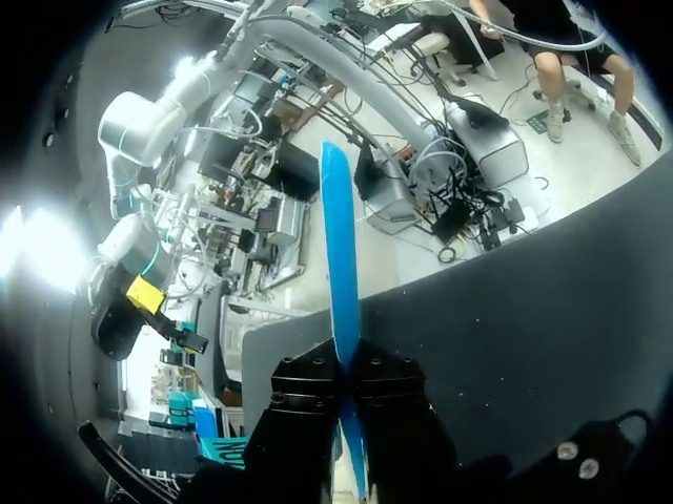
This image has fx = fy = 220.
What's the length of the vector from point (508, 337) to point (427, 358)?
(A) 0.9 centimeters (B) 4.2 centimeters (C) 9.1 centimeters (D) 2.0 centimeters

(C)

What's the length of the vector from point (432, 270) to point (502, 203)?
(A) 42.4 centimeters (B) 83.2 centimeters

(A)

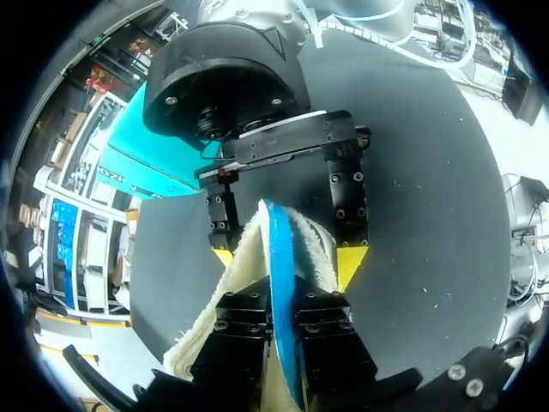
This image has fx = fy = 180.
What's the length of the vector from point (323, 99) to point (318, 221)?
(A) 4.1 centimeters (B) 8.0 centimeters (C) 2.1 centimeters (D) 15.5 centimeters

(D)

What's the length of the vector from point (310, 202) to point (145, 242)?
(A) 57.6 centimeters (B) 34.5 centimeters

(B)

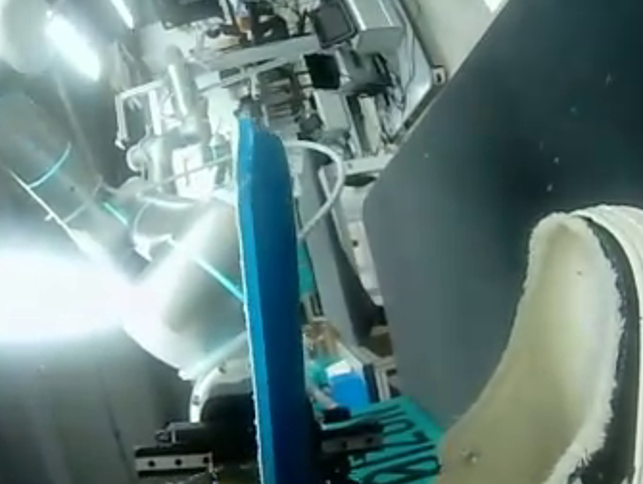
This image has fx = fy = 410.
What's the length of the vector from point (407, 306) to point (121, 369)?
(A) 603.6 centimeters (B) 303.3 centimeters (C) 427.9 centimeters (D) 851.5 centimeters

(B)

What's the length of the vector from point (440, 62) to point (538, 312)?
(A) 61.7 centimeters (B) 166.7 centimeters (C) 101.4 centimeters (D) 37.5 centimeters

(B)

